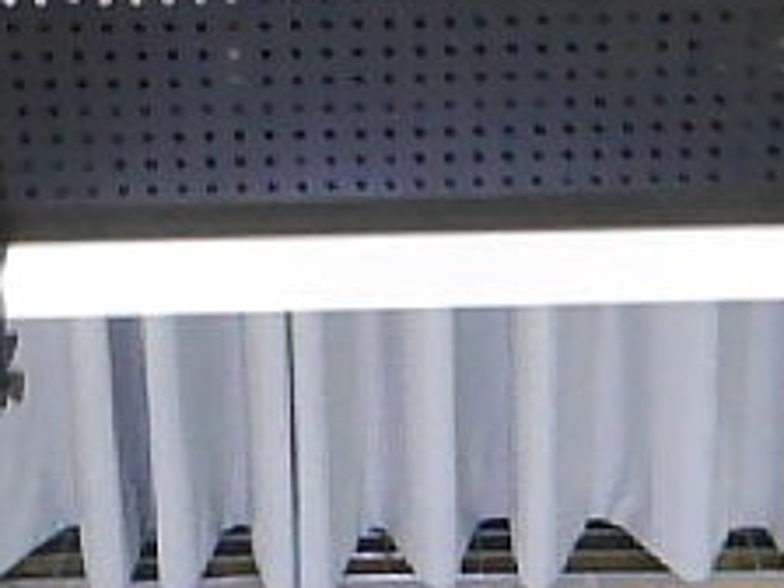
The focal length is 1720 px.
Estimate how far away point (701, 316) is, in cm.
175.8
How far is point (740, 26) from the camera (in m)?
0.898
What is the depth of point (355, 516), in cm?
192.0
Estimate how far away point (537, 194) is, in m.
0.943
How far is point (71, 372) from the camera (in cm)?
183.8
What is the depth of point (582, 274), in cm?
93.0
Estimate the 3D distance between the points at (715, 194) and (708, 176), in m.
0.012
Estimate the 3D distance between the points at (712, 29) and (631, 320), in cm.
95.9
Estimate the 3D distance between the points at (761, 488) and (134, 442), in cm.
69.6
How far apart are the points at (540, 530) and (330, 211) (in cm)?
99.4
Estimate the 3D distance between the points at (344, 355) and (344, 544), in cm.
21.4
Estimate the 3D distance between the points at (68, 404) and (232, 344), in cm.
19.9
